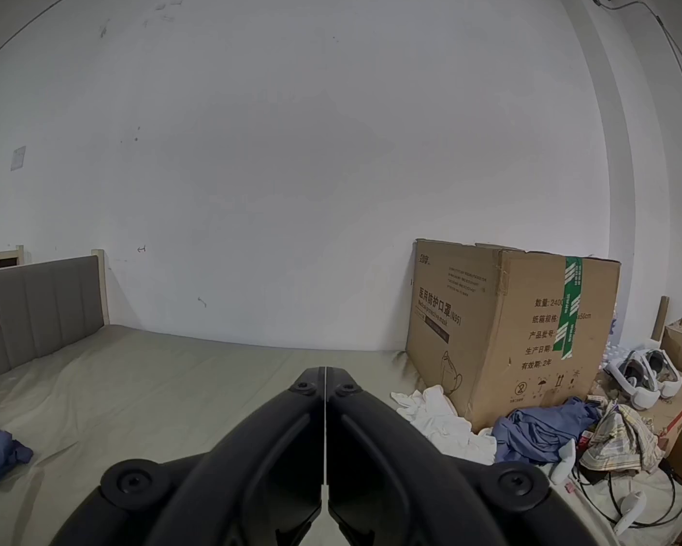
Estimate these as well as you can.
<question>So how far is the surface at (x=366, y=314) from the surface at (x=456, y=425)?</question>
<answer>65.6 cm</answer>
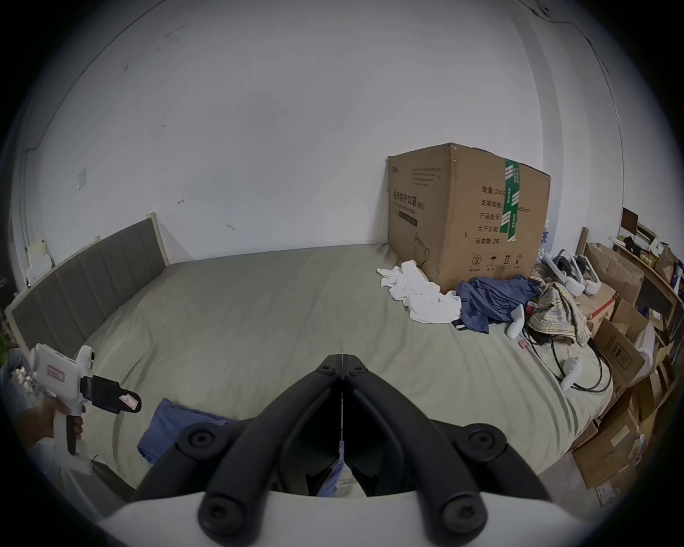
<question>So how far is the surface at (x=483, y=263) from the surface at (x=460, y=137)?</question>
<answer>89.5 cm</answer>
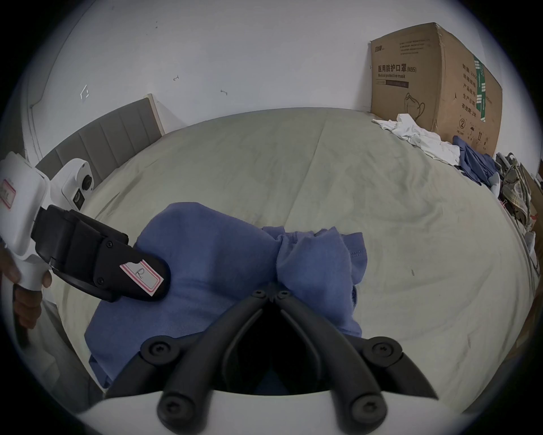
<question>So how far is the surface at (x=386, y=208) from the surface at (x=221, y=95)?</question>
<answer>111.8 cm</answer>
